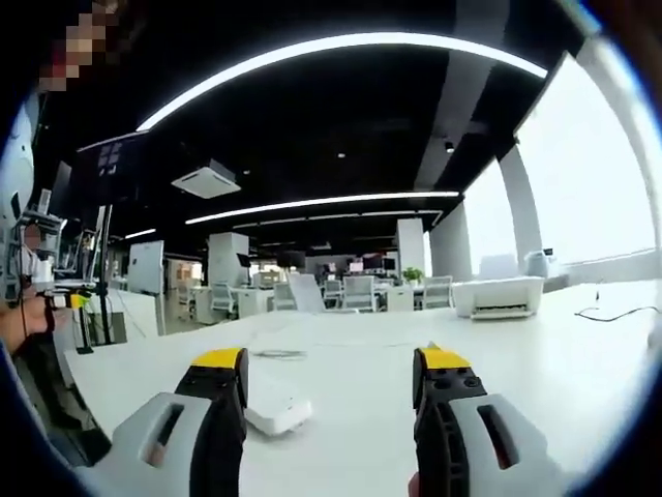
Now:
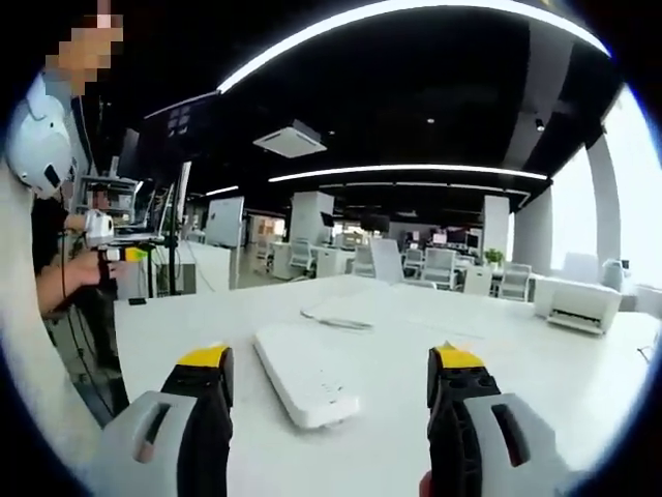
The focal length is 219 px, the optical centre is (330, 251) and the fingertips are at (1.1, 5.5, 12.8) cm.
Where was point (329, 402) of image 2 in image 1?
[287, 408]
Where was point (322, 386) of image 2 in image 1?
[277, 399]
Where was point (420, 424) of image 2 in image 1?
[372, 424]
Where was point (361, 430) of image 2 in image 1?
[319, 432]
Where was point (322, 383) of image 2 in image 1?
[276, 398]
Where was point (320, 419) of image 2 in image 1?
[284, 425]
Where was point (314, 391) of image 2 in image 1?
[272, 403]
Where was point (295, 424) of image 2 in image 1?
[263, 432]
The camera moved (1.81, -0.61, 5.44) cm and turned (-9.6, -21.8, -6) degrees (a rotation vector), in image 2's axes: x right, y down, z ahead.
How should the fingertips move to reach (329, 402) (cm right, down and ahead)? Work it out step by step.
Match in image 1: (287, 408)
Lens distortion: too large to triangulate
Estimated depth ≈ 17.4 cm
Right of the camera ≈ -0.1 cm
Down from the camera ≈ 14.5 cm
From the fingertips = (right, down, depth) - fingertips = (-0.1, 14.5, 17.4) - (1.1, 5.5, 12.8) = (-1.2, 9.0, 4.6) cm
Between the fingers? no
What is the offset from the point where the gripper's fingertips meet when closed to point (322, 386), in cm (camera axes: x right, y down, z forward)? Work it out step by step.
Match in image 1: (277, 399)
Lens distortion: too large to triangulate
Estimated depth ≈ 20.0 cm
Right of the camera ≈ -0.8 cm
Down from the camera ≈ 14.3 cm
From the fingertips = (right, down, depth) - fingertips = (-0.8, 14.3, 20.0) - (1.1, 5.5, 12.8) = (-1.9, 8.8, 7.2) cm
Between the fingers? no
